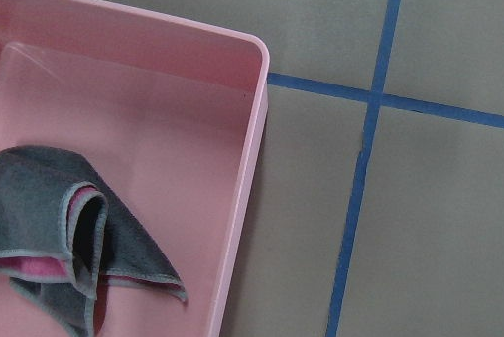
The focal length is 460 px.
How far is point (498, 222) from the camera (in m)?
0.386
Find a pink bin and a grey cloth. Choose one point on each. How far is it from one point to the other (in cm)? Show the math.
Pink bin: at (254, 130), depth ≈ 28.4 cm
Grey cloth: at (39, 195), depth ≈ 31.1 cm
Difference across the image ≈ 15.5 cm
Depth difference = 31.1 − 28.4 = 2.7 cm
Total distance = √(difference across the image² + depth difference²) = √(15.5² + 2.7²) = 15.7 cm
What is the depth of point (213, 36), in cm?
28.8
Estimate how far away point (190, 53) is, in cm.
32.6
